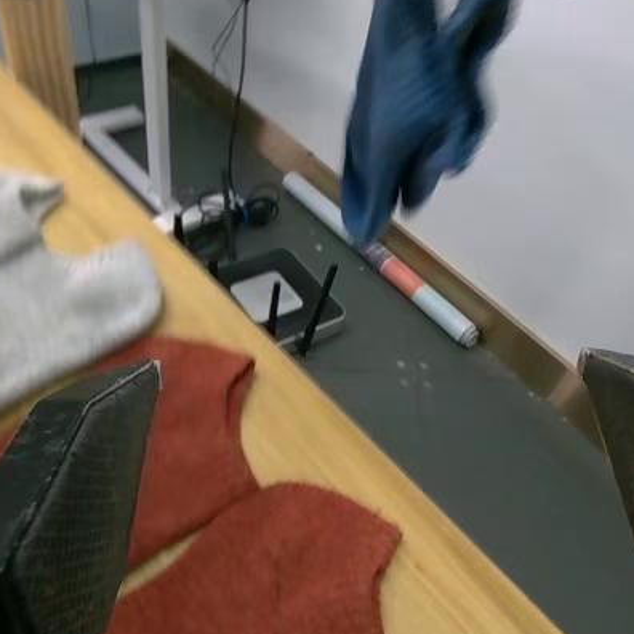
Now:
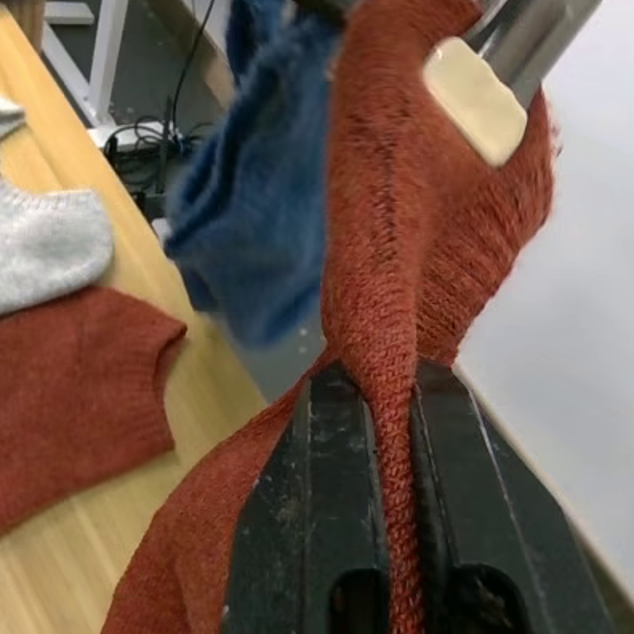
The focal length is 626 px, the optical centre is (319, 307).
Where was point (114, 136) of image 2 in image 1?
[179, 216]
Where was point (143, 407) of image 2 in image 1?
[218, 448]
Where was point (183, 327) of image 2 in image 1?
[250, 361]
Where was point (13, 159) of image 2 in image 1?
[59, 230]
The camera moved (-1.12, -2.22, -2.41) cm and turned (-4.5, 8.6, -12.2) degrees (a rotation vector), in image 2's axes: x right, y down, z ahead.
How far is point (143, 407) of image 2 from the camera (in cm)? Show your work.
Match in image 1: (218, 448)
Lens distortion: small
Without the rotation = (218, 448) rotated by (4.5, -8.6, 12.2) degrees = (98, 367)
Shift in x = 98 − 143 = -45 px
Pixels from centre = 98 − 319 = -221 px
Depth = (focal length × move right − pixels from centre × move ahead) ÷ shift = (626 × (-1.12) − (-221) × (-2.41)) ÷ (-45) = (-701.12 − 532.61) ÷ (-45) = -1233.73 ÷ (-45) = 27.4 cm
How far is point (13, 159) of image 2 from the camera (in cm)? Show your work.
Match in image 1: (59, 230)
Lens distortion: small
Without the rotation = (59, 230) rotated by (4.5, -8.6, 12.2) degrees = (-34, 103)
Shift in y = 103 − 159 = -56 px
Pixels from centre = 103 − 307 = -204 px
Depth = (focal length × move down − pixels from centre × move ahead) ÷ shift = (626 × (-2.22) − (-204) × (-2.41)) ÷ (-56) = (-1389.72 − 491.64) ÷ (-56) = -1881.36 ÷ (-56) = 33.6 cm
